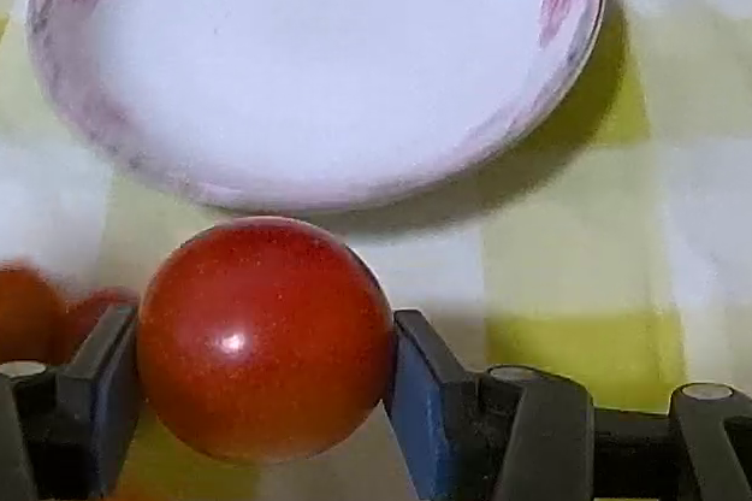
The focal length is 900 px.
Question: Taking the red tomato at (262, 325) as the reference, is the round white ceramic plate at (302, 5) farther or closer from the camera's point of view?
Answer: farther

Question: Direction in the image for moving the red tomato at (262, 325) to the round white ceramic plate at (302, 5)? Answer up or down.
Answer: up

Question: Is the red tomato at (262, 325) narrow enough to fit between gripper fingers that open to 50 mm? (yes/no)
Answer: Yes.

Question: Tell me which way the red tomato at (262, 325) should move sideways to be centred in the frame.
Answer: right

